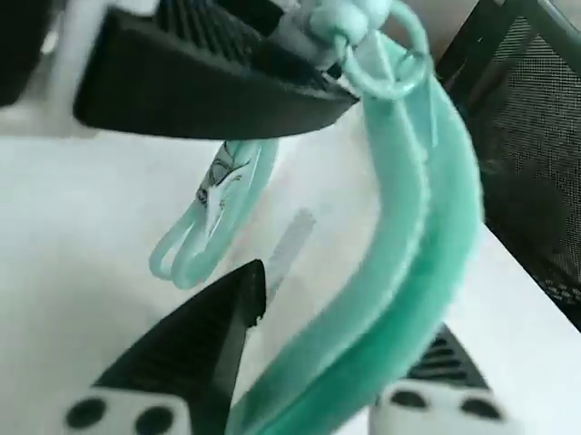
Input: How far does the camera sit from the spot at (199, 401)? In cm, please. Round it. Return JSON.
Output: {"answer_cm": 8}
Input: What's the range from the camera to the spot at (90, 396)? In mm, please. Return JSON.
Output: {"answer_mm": 75}
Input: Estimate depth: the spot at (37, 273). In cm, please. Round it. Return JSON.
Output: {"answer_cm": 26}
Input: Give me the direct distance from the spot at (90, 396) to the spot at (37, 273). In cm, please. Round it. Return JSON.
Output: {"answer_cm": 22}
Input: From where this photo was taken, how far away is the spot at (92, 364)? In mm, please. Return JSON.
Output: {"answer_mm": 241}
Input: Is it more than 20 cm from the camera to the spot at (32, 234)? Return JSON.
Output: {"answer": true}
